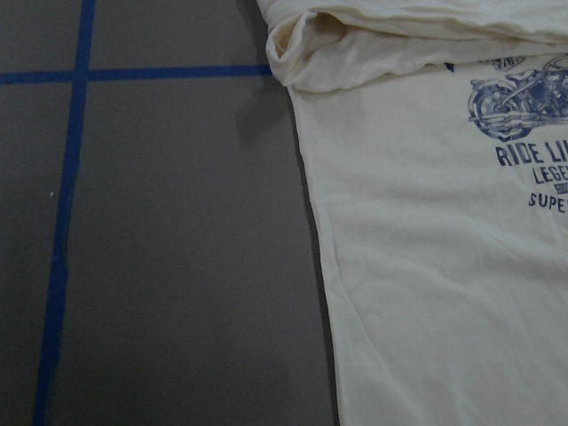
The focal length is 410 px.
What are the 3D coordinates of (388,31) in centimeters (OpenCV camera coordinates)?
(7.6, -13.5, 30.2)

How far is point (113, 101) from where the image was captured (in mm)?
285

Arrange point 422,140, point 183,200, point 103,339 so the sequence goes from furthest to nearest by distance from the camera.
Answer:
point 422,140, point 183,200, point 103,339

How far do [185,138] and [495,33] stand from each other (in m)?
0.25

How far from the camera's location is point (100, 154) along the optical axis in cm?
26.9

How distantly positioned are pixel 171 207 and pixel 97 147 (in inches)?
2.60

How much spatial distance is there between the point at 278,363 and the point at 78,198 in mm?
158

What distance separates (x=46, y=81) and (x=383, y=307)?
0.27 m

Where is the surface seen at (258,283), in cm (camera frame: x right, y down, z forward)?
(-1.5, 4.1, 24.6)

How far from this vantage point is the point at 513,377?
9.25 inches

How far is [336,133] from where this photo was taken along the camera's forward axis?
288 millimetres

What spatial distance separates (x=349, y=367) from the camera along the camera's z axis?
0.754 feet

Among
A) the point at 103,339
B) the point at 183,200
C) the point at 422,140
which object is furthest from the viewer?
the point at 422,140

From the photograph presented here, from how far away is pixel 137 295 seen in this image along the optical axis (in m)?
0.24

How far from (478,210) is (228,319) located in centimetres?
17.6

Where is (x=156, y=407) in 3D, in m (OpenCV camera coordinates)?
(-0.067, 0.101, 0.217)

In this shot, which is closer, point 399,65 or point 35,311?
point 35,311

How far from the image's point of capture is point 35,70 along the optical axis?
11.42 inches

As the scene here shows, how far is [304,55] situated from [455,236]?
0.16 m

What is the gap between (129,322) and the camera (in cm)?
23.2

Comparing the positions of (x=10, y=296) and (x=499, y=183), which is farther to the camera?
(x=499, y=183)

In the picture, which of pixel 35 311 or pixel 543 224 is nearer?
pixel 35 311

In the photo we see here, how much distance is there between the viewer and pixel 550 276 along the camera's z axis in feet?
0.84
